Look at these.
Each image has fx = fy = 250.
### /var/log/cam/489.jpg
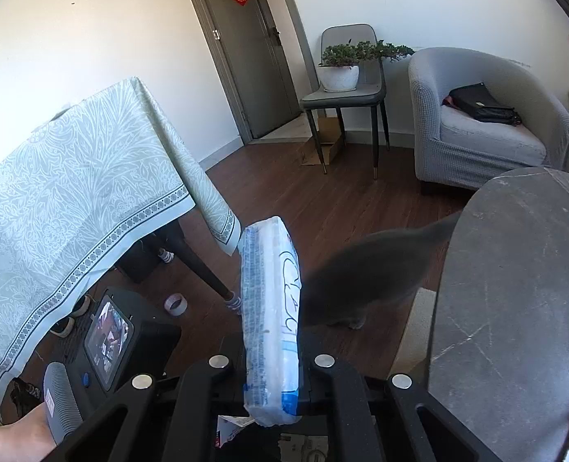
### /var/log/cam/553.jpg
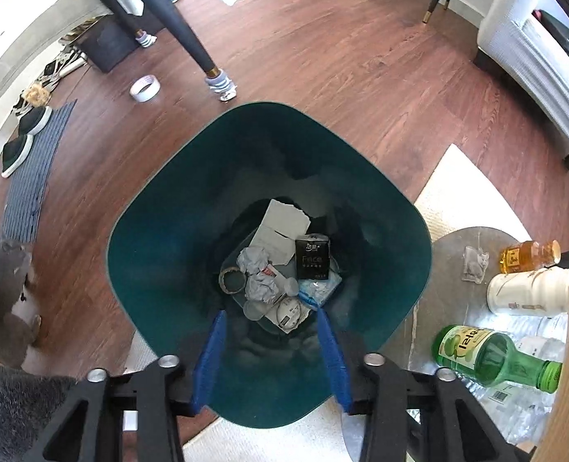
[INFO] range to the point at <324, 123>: 516 mm.
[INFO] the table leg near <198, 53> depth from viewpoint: 393 mm.
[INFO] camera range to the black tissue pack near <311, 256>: 390 mm.
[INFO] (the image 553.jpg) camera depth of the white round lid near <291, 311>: 419 mm.
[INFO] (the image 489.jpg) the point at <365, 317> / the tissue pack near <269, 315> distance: 648 mm.
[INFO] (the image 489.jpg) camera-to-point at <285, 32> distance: 2039 mm.
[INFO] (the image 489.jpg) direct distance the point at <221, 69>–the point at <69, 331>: 2193 mm.
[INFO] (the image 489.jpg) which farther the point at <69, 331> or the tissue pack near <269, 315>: The point at <69, 331>.
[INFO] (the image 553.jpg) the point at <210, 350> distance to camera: 83 mm.
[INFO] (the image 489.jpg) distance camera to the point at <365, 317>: 643 mm.
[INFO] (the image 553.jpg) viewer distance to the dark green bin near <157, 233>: 238 mm.
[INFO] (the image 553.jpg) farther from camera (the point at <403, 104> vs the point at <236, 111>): The point at <403, 104>.
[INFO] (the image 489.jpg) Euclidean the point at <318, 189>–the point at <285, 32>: 2037 mm.
